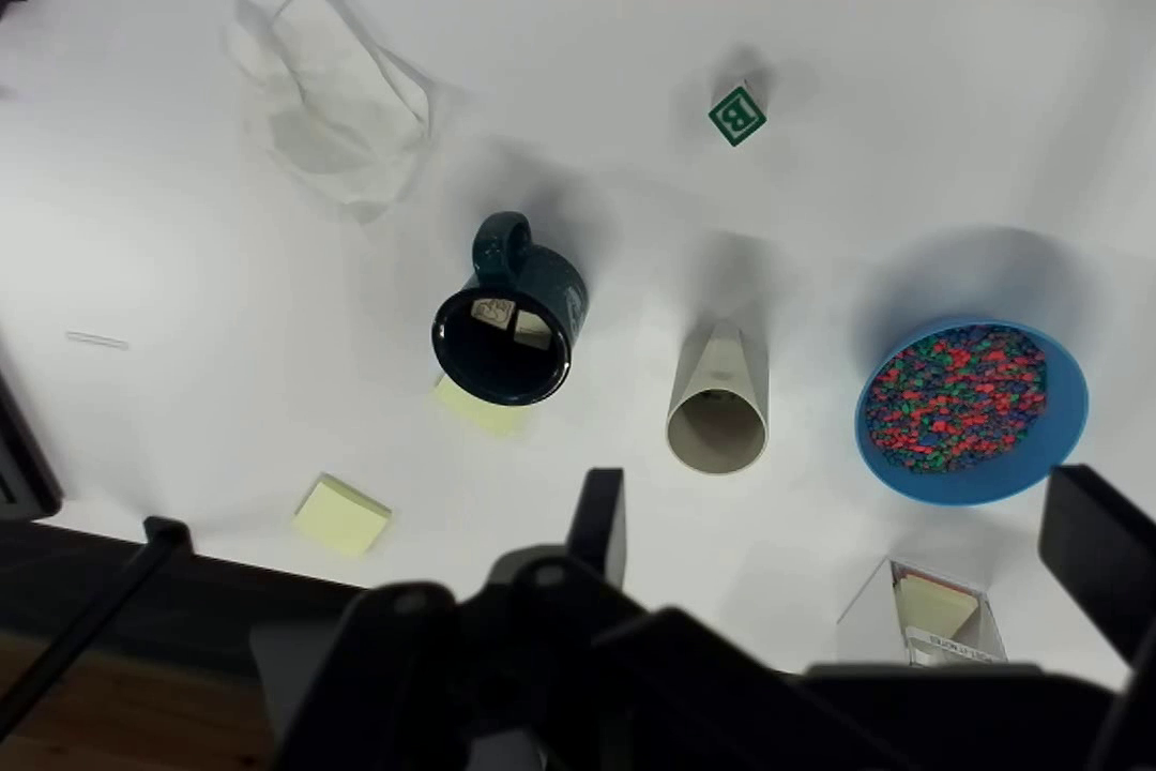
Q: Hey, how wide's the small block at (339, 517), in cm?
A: I'd say 7.9 centimeters.
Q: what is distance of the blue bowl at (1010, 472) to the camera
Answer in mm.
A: That's 647 millimeters.
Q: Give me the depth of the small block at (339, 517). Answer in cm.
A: Roughly 82.0 centimeters from the viewpoint.
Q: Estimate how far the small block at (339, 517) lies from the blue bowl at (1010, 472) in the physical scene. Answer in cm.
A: That's roughly 65.7 centimeters.
